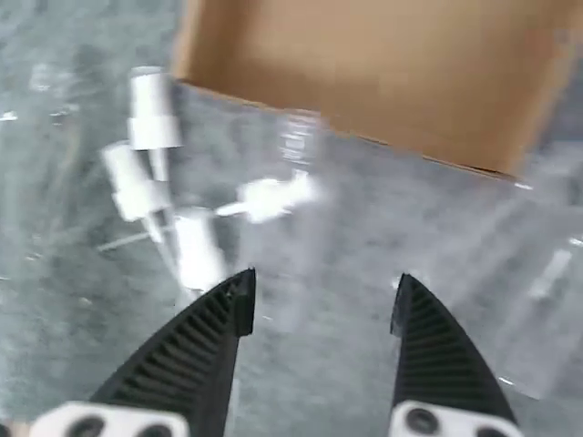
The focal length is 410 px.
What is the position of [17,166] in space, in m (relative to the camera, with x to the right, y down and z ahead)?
(-0.164, -0.031, 0.240)

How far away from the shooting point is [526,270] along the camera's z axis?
0.755 ft

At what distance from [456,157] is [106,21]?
20.4cm

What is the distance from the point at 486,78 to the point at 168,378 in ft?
0.67

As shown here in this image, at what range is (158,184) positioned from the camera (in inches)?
9.24

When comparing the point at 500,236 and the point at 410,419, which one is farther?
the point at 500,236

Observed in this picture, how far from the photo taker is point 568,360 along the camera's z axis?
240 millimetres

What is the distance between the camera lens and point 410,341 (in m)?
0.10

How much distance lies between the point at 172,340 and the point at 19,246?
20.3cm

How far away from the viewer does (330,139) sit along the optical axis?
8.89 inches

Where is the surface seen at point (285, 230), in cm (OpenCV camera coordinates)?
(-0.8, 0.7, 23.6)

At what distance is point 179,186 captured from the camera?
0.24 metres

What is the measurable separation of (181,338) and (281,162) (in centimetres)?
14.4

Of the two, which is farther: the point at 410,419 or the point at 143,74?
the point at 143,74

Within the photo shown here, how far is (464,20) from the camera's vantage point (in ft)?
0.69

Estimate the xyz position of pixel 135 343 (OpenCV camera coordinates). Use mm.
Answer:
(-102, 78, 257)

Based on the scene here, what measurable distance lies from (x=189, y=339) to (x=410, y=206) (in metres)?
0.16

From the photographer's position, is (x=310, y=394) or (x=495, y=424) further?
(x=310, y=394)

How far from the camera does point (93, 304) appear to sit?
0.832ft

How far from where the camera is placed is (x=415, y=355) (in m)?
0.09

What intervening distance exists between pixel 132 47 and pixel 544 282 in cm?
26.2
